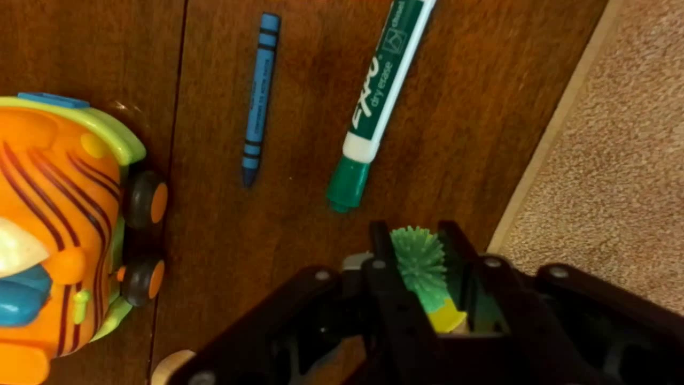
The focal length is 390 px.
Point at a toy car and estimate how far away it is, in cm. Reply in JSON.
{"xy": [72, 194], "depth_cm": 15.3}
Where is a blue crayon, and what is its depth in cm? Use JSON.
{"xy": [269, 30], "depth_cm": 17.8}
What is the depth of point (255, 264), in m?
0.226
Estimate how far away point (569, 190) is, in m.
0.216
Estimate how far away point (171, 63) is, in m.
0.188
